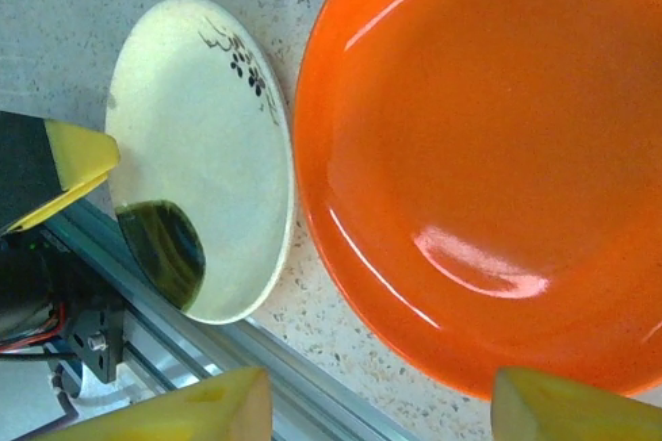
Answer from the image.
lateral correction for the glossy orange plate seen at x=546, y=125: 4.8 cm right
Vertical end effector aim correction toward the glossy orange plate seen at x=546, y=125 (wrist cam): Up
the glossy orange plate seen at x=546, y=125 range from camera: 15.3 cm
